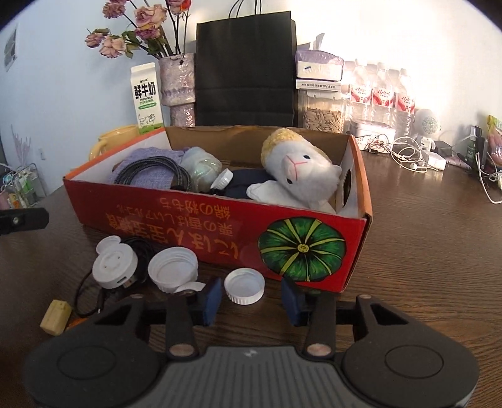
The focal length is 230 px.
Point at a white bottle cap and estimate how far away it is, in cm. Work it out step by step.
Pixel: (245, 286)
Endpoints: (244, 267), (244, 305)
Span in pixels = 305 - 267 = 38 px
Physical span ~ 2.9 cm
Distance from the camera = focal length * physical span / span in pixels = 230 * 2.9 / 38 = 17.6 cm
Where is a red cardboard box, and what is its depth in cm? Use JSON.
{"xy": [220, 232], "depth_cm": 16.6}
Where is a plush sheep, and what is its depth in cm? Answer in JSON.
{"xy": [301, 173], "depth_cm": 19.7}
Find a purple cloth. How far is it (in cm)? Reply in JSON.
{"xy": [152, 177], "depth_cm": 24.5}
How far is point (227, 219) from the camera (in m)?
0.156
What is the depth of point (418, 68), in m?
0.394
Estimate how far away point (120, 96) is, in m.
0.692
